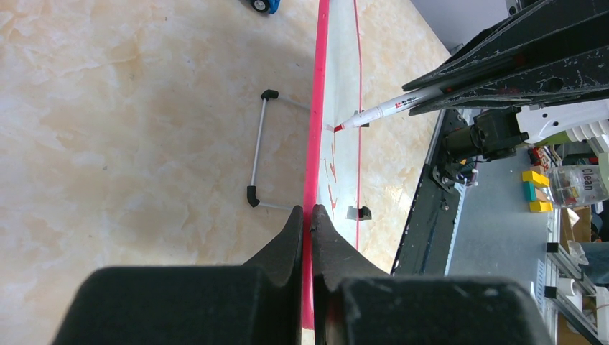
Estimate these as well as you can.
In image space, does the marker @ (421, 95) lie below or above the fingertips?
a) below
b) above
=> b)
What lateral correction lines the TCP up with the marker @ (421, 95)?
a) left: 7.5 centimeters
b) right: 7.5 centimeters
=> b)
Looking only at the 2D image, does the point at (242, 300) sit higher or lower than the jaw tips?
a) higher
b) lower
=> b)
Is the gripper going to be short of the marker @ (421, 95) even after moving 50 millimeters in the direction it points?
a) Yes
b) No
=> a)
